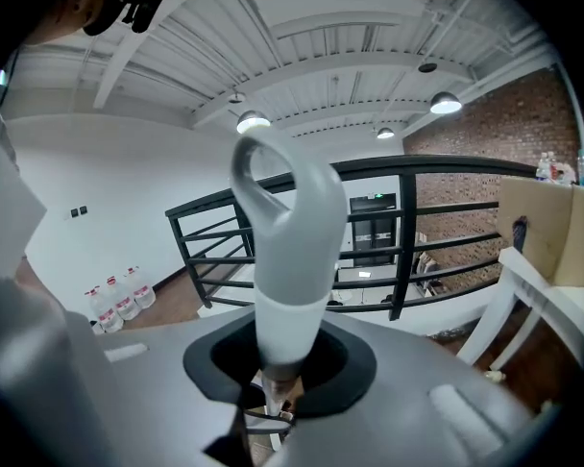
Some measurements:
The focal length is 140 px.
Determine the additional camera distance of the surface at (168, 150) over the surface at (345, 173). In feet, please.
~4.1 feet
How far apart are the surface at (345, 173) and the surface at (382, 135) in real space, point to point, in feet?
~15.1 feet
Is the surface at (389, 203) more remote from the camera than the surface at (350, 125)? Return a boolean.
true
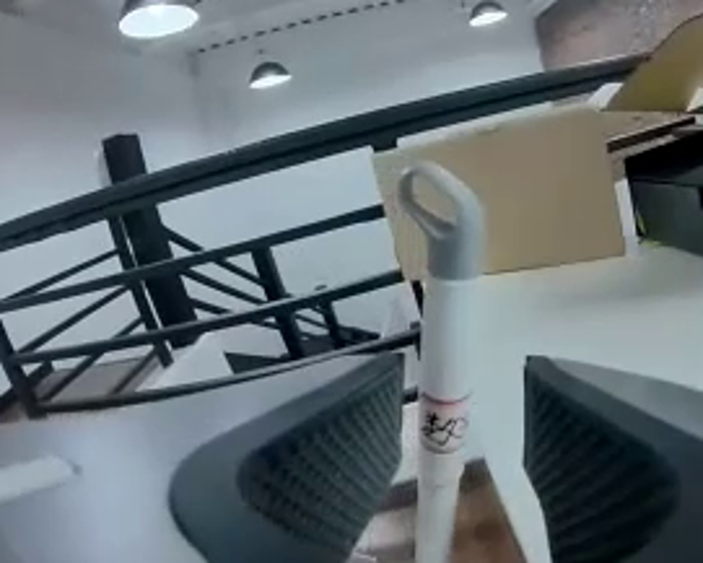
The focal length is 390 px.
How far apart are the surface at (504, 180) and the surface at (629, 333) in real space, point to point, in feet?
~0.6 feet
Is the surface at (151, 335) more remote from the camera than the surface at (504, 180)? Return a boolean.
true
